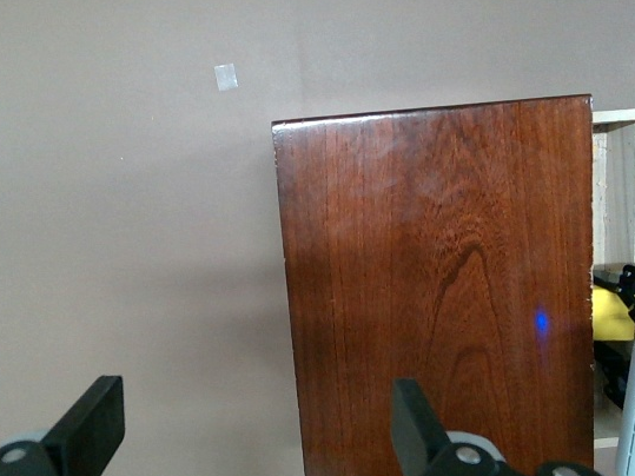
Prompt: Is the yellow block @ (612, 323) left or right of the robot hand?
1: right
2: left
Response: 1

